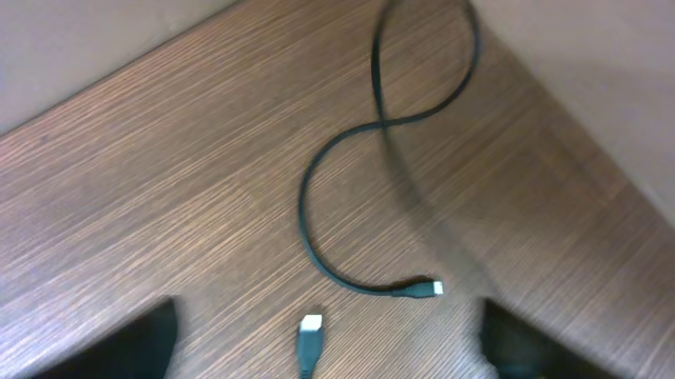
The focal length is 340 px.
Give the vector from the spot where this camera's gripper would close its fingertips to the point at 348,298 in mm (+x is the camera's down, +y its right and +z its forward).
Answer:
(57, 12, 192)

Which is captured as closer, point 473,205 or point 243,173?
point 243,173

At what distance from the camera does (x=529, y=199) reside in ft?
1.101

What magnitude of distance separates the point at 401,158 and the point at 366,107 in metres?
0.059

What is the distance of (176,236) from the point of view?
0.909 feet

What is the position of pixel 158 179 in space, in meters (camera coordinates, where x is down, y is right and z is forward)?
(-0.008, -0.147, 0.285)

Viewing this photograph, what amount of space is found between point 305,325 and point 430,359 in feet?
0.363

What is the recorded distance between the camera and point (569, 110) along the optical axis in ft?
1.198

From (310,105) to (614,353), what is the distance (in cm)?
36.2

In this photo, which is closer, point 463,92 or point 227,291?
point 227,291

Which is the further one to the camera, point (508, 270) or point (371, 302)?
point (508, 270)

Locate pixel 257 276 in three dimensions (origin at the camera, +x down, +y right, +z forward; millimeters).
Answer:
(72, -62, 280)

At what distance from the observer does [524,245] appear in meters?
0.323

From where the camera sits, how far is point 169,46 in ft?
1.029

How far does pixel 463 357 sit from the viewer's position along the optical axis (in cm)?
29.0

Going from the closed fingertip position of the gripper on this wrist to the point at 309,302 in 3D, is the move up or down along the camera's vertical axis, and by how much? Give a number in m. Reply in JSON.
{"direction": "down", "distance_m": 0.059}

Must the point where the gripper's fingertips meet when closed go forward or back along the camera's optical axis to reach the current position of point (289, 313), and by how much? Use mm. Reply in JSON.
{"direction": "forward", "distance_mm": 182}

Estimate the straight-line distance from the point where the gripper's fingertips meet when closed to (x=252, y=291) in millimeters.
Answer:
199

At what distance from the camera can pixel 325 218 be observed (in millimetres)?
299

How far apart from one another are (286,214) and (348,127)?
3.94 inches

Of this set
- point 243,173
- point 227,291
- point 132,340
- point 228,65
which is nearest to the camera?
point 132,340

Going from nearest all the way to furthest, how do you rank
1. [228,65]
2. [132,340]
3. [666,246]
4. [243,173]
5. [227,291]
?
1. [132,340]
2. [227,291]
3. [243,173]
4. [228,65]
5. [666,246]

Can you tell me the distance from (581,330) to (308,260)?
0.260 meters

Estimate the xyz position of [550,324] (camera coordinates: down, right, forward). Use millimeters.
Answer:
(124, 197, 309)

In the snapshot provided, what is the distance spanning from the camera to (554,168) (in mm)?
348

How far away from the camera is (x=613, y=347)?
313 millimetres

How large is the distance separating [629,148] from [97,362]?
44.6 centimetres
